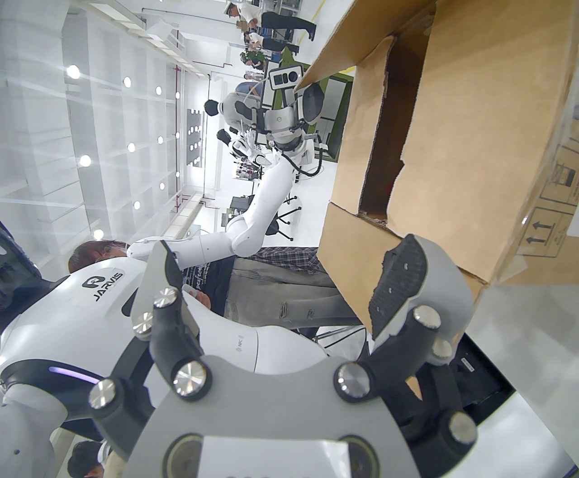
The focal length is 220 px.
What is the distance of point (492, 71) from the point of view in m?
0.14

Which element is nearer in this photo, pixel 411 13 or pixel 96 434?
pixel 411 13

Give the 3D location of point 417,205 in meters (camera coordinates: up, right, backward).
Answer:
(0.026, 0.130, -0.201)

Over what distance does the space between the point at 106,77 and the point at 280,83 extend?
585.3cm

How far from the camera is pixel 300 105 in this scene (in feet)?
1.18

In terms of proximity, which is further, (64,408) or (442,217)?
(64,408)

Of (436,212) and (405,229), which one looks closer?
(436,212)

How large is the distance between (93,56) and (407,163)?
235.00 inches

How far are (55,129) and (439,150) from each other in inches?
217.37

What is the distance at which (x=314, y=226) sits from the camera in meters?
2.67

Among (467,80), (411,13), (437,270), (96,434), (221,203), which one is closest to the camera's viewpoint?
(437,270)

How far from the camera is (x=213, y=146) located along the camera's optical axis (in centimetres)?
607.5

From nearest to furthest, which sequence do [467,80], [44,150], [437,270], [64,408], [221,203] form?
[437,270]
[467,80]
[64,408]
[44,150]
[221,203]

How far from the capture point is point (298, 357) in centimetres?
47.6

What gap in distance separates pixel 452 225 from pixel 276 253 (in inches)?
36.00

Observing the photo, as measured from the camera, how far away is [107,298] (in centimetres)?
36.0

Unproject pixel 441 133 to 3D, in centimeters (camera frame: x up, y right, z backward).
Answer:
(8.7, 14.0, -17.9)

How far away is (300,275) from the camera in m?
1.01

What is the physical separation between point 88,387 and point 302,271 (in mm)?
828

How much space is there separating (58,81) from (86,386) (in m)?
5.32

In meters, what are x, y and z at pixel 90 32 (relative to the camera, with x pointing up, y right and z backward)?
(3.597, -3.390, -3.434)

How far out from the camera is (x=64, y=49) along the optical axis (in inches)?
124.11

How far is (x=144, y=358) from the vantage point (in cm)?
8.0
